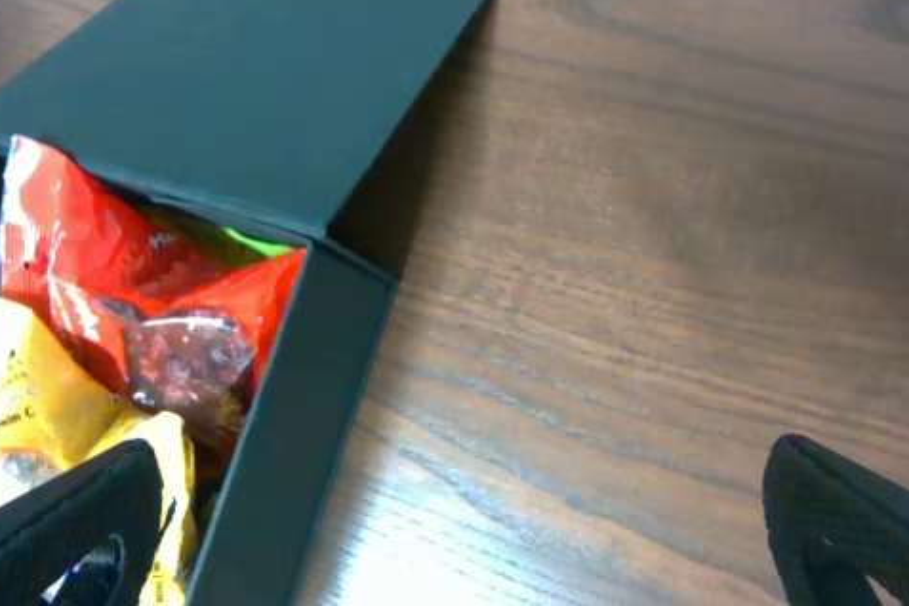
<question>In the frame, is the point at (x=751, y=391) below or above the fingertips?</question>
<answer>Above.</answer>
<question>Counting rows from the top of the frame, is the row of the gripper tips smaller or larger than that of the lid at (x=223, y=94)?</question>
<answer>Larger.</answer>
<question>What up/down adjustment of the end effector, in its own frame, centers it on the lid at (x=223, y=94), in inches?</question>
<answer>1.0 in up.</answer>
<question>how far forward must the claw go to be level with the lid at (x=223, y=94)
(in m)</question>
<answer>0.205 m.</answer>
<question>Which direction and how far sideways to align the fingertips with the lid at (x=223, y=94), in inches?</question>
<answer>4.0 in left.</answer>
